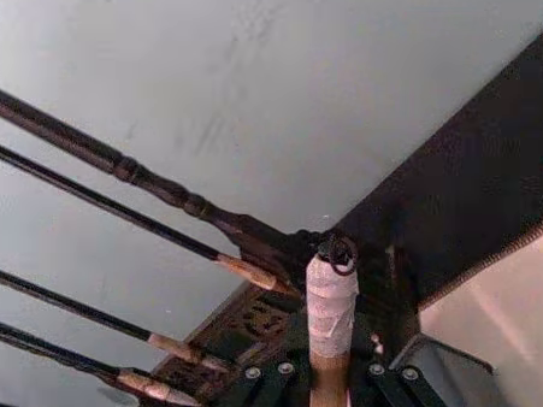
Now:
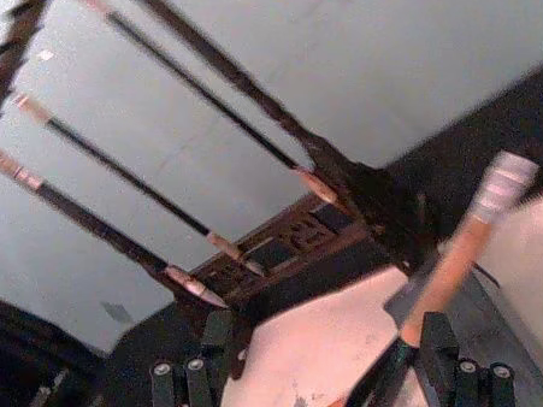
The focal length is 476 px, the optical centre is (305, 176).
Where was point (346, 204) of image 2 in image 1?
[289, 287]
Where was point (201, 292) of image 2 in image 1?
[166, 394]
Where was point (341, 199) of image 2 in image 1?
[282, 282]
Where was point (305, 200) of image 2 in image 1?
[245, 288]
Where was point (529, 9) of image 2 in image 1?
[475, 4]
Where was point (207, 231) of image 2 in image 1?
[148, 333]
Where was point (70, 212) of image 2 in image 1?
out of view
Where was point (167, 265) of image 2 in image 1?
[120, 372]
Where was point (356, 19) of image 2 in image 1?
[281, 54]
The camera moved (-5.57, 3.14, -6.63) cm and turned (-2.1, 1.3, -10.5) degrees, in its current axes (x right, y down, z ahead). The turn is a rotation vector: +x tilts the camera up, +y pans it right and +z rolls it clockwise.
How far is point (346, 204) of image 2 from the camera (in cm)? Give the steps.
In image 1: (289, 287)
Lens distortion: small
With the camera's turn undone = (289, 287) rotated by (2.1, -1.3, 10.5) degrees = (260, 263)
Disparity in x = 260 - 346 = -86 px
Pixels from centre = 260 - 305 = -45 px
Depth = (focal length * move right - pixels from centre * move ahead) / disparity = (476 * (-5.57) - (-45) * (-6.63)) / (-86) = (-2651.32 - 298.35) / (-86) = -2949.67 / (-86) = 34.3 cm
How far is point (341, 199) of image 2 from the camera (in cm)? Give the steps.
In image 1: (282, 282)
Lens distortion: small
With the camera's turn undone = (282, 282) rotated by (2.1, -1.3, 10.5) degrees = (254, 257)
Disparity in x = 254 - 341 = -87 px
Pixels from centre = 254 - 305 = -51 px
Depth = (focal length * move right - pixels from centre * move ahead) / disparity = (476 * (-5.57) - (-51) * (-6.63)) / (-87) = (-2651.32 - 338.13) / (-87) = -2989.45 / (-87) = 34.4 cm
